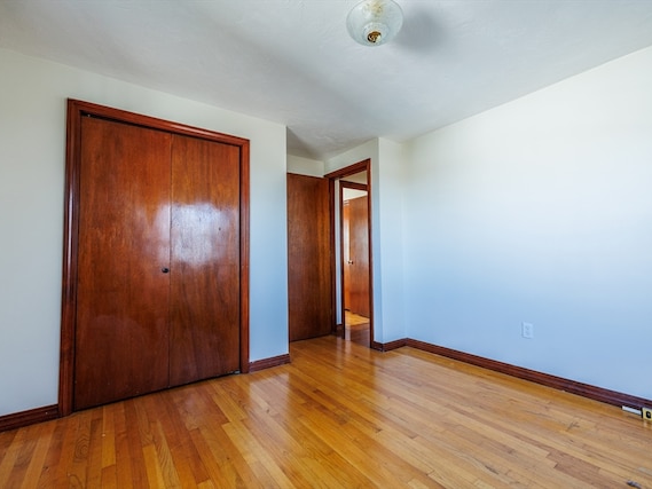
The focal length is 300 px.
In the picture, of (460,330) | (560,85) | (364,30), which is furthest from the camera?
(460,330)

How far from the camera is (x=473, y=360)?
278 cm

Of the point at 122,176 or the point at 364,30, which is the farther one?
the point at 122,176

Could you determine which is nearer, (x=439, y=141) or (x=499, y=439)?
(x=499, y=439)

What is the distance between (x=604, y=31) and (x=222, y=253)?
10.0 feet

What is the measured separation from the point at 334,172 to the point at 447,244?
1.79m

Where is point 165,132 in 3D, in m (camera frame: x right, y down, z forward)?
(-1.29, -0.91, 2.44)

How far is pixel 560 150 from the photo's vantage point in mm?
2253

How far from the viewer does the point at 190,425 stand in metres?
1.86

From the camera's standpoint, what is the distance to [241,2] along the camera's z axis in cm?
154

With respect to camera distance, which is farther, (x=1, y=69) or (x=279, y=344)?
(x=279, y=344)

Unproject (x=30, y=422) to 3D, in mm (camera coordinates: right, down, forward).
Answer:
(-1838, 1107, 1904)

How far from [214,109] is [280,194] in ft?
3.05

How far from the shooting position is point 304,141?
3474 millimetres

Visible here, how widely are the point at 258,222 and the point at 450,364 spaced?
7.51ft

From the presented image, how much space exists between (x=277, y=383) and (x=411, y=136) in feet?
9.49

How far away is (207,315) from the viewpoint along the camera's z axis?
2.57 meters

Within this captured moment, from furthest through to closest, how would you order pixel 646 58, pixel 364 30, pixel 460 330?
pixel 460 330, pixel 646 58, pixel 364 30

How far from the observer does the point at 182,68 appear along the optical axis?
209 cm

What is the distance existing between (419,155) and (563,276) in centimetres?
186

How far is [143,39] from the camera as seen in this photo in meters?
1.81

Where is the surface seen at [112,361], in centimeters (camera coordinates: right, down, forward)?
(-152, 84, 217)

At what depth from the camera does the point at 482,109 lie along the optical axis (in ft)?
8.85
